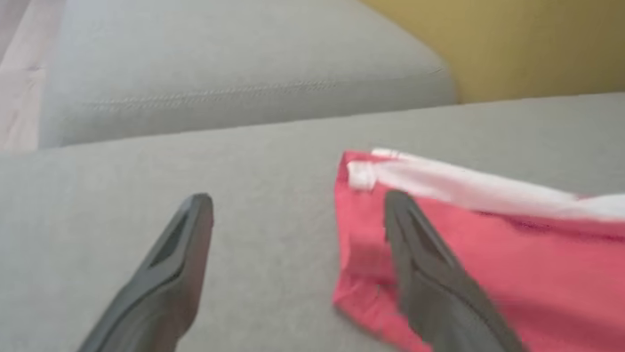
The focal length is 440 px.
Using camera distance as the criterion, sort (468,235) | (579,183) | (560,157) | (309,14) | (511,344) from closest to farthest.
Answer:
(511,344)
(468,235)
(579,183)
(560,157)
(309,14)

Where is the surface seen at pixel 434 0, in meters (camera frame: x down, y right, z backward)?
(-0.289, 0.199, -0.714)

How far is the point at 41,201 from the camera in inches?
10.52

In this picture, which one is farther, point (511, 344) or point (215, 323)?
point (215, 323)

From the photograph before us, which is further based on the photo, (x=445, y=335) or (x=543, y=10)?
(x=543, y=10)

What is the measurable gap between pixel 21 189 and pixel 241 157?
148mm

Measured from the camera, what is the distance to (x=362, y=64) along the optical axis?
1.899 feet

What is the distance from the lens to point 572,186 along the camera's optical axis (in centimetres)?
31.3

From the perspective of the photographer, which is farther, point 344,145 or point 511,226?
point 344,145

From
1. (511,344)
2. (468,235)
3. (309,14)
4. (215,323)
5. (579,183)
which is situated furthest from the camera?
(309,14)

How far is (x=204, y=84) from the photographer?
502 millimetres

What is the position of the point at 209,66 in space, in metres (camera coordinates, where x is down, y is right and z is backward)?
(-0.133, -0.125, -0.520)

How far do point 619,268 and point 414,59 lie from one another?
1.526ft

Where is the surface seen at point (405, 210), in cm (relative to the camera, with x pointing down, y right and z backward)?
(0.8, 2.1, -10.0)

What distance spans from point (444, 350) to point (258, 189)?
0.219m

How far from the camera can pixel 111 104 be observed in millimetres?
467

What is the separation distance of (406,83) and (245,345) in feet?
1.560

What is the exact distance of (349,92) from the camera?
560 mm

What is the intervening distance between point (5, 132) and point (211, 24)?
2.294 feet

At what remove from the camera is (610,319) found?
0.543ft

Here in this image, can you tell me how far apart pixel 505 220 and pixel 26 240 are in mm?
268

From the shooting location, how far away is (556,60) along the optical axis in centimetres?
60.6

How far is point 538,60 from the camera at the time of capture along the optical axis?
0.605m
